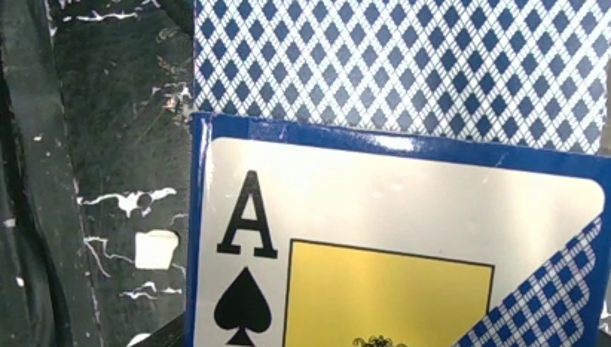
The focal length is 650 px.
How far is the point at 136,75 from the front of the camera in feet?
0.963

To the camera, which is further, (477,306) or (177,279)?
(177,279)

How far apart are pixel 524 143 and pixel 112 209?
0.237 m

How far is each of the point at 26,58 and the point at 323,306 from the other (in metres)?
0.252

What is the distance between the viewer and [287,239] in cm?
9.8

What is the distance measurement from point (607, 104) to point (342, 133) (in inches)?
1.53

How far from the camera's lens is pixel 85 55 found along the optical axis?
29.7cm

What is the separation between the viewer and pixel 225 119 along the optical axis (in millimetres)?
100

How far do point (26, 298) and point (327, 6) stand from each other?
0.260 meters

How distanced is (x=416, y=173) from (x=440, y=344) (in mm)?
26

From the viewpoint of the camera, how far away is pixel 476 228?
9.1cm

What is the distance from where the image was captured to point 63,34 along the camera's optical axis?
29.9 cm

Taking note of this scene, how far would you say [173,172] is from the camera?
292 mm

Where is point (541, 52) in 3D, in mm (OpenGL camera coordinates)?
(34, 17, -91)

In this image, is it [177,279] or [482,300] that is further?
[177,279]

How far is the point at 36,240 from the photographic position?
30.7cm

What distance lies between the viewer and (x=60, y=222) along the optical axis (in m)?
0.304

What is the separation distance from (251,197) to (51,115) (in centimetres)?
23.1

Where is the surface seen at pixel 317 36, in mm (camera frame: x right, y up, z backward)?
(2, 20, -98)

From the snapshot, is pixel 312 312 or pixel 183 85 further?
pixel 183 85

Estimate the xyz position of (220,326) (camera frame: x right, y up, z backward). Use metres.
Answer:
(-0.013, -0.024, -0.102)
